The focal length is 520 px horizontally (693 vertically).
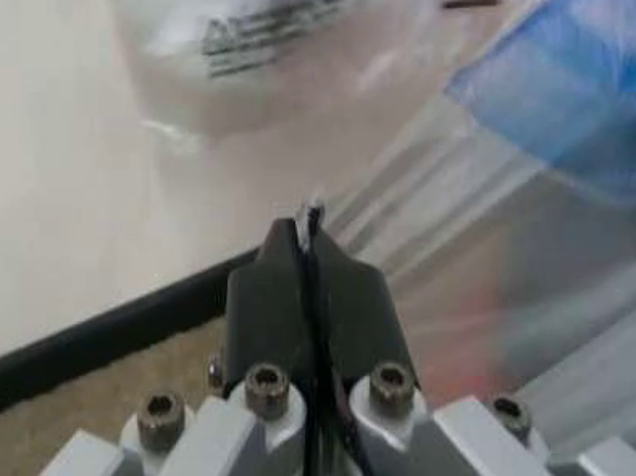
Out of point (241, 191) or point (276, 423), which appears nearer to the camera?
point (276, 423)

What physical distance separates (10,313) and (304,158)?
0.284 metres

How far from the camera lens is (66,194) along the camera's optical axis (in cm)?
39.9

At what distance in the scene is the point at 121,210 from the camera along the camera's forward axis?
0.430 m

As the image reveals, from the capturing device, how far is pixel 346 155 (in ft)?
1.687

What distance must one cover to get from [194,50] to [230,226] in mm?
182

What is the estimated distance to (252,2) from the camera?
1.095ft

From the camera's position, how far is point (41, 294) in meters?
0.434

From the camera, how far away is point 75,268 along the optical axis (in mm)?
437

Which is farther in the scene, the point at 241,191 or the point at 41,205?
the point at 241,191

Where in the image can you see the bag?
[591,134]

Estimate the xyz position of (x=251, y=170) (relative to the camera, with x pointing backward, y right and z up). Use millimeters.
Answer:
(-471, -61, 46)

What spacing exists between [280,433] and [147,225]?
39.3 cm

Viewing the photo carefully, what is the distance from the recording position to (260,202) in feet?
1.621

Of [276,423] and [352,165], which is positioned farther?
[352,165]

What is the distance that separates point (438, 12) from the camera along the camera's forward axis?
0.396 metres

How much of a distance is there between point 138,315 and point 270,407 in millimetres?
435

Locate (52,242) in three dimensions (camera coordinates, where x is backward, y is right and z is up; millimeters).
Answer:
(-415, -222, -3)
